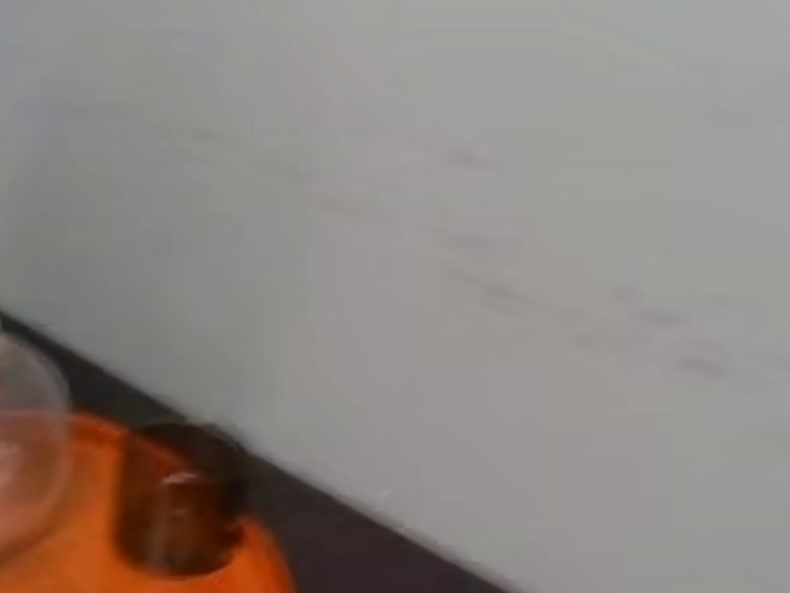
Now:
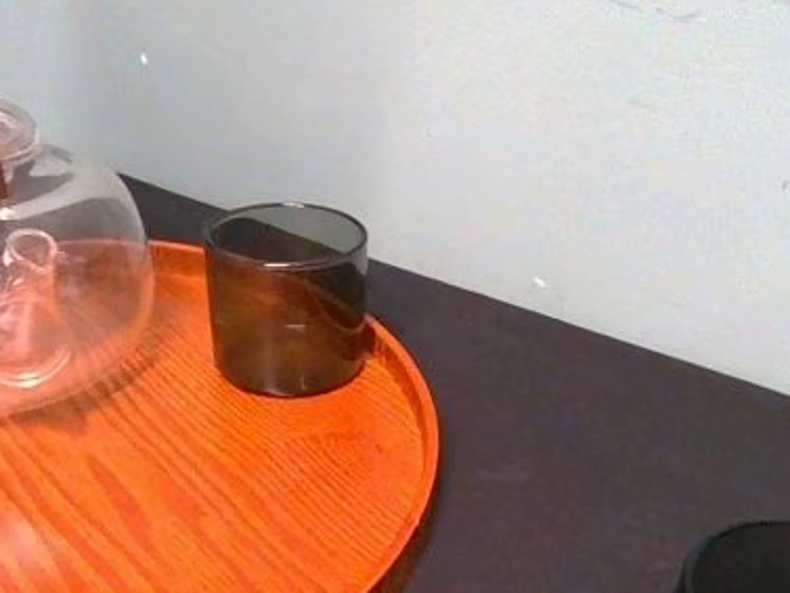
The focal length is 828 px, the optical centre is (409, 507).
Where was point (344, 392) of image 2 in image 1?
[216, 578]
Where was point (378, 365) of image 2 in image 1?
[246, 559]
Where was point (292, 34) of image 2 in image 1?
[214, 262]
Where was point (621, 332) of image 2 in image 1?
[448, 548]
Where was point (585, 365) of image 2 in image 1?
[416, 576]
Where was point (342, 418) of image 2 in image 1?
out of view
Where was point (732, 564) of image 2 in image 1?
out of view
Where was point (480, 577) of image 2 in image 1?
out of view
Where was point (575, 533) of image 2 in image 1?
out of view
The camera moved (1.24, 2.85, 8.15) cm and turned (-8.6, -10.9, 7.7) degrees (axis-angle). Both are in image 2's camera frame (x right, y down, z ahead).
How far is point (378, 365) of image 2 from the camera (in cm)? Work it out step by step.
In image 1: (246, 559)
Lens distortion: small
With the camera's turn undone = (246, 559) rotated by (8.6, 10.9, -7.7) degrees = (405, 445)
Parallax in y = 445 - 365 = 80 px
Pixels from centre = 445 - 507 = -62 px
Depth = (focal length · move down - pixels from centre · move ahead) / parallax = (828 · 2.85 - (-62) · 8.15) / 80 = (2359.8 - (-505.3)) / 80 = 2865.1 / 80 = 35.8 cm
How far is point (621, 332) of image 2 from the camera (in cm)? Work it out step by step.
In image 1: (448, 548)
Lens distortion: small
With the camera's turn undone = (448, 548) rotated by (8.6, 10.9, -7.7) degrees = (606, 406)
Parallax in y = 406 - 332 = 74 px
Pixels from centre = 406 - 507 = -101 px
Depth = (focal length · move down - pixels from centre · move ahead) / parallax = (828 · 2.85 - (-101) · 8.15) / 74 = (2359.8 - (-823.15)) / 74 = 3182.95 / 74 = 43.0 cm
